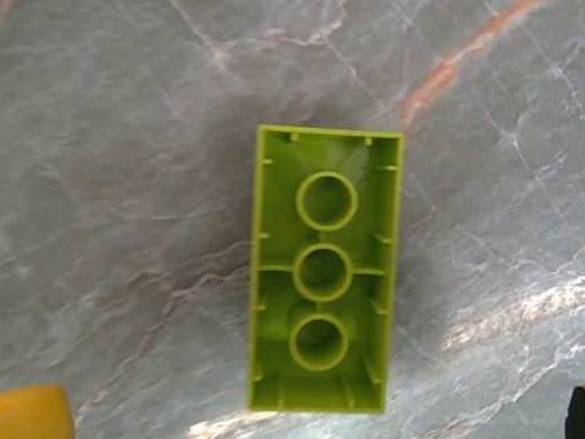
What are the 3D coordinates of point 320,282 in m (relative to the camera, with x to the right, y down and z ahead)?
(0.007, 0.015, 0.126)

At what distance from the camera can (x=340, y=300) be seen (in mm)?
129

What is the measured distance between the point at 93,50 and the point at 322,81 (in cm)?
5.8

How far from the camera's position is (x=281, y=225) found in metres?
0.12

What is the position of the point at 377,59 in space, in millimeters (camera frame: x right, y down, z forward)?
(22, -41, 135)

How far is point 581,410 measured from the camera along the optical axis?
86mm

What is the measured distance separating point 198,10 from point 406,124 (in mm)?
60

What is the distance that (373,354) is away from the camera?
5.02 inches

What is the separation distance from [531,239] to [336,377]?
0.07m

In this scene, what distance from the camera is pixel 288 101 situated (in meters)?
0.14

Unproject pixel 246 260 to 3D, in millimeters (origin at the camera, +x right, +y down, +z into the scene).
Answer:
(-12, 11, 139)

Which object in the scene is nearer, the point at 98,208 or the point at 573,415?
the point at 573,415

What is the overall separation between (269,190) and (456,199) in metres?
0.05

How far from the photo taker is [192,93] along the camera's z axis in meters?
0.13

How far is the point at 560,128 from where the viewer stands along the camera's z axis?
13.9cm

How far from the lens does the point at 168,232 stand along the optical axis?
13.7cm

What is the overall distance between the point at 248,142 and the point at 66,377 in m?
0.08

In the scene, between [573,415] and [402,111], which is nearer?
[573,415]

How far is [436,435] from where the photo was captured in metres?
0.15

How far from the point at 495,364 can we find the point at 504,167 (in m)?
0.05

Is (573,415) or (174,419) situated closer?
(573,415)
